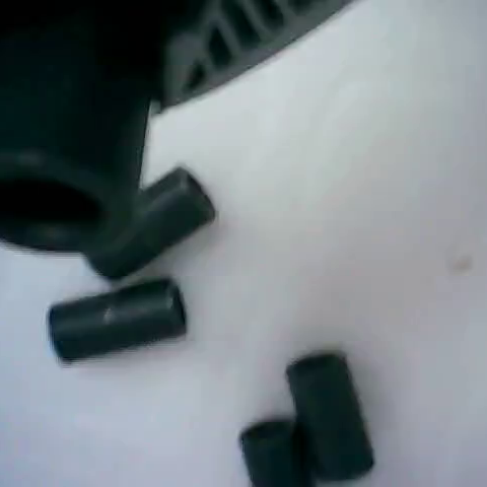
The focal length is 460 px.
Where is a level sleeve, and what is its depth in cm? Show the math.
Position in the image: (117, 321)
Edge pixels: (109, 292), (124, 349)
Apparent size = √((124 − 109)² + (349 − 292)²) = 59 px
Real size ≈ 3.3 cm
Depth = focal length × real size ÷ apparent size = 460 × 3.3 ÷ 59 = 25.7 cm
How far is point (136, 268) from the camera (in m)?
0.276
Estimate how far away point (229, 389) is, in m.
0.271
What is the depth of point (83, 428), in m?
0.252
